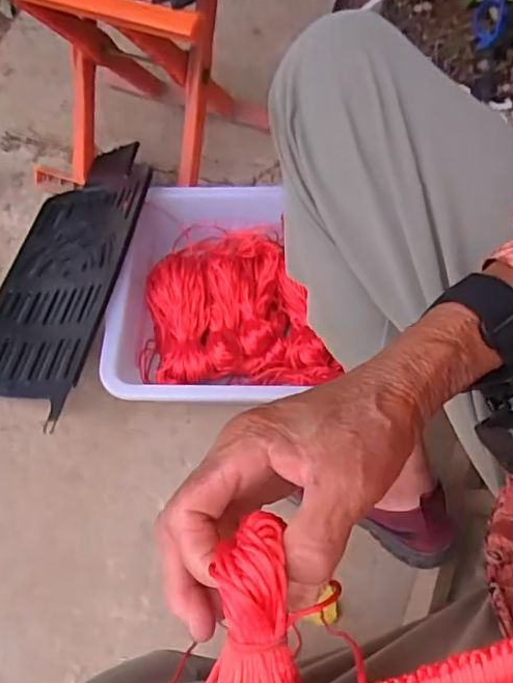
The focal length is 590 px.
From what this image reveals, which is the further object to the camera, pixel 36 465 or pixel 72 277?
pixel 72 277

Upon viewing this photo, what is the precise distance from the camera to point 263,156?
994 millimetres

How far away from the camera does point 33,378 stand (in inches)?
29.79

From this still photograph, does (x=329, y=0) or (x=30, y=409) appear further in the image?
(x=329, y=0)

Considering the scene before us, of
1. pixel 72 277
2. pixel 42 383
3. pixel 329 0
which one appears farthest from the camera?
pixel 329 0

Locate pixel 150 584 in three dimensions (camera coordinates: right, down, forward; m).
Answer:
(-0.125, 0.288, 0.660)

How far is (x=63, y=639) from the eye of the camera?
2.180 ft

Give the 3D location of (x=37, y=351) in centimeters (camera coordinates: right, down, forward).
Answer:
(-28.8, 1.9, 79.8)

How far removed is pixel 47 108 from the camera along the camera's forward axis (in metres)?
1.11

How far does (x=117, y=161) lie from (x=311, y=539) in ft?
2.68

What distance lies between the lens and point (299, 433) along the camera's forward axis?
9.44 inches

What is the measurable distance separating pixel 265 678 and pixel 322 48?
0.41m

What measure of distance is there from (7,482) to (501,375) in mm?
660

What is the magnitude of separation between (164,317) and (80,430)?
0.600 ft

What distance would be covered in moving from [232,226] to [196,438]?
0.31 metres

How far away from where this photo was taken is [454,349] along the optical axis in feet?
0.87

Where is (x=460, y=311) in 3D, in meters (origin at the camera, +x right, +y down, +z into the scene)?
(0.094, -0.012, 0.274)

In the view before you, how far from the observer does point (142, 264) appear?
0.88m

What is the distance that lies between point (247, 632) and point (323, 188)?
1.128 feet

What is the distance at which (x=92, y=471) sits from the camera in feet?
2.45

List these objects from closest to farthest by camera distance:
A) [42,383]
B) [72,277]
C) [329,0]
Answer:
[42,383] → [72,277] → [329,0]

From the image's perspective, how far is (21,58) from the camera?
119.9 cm
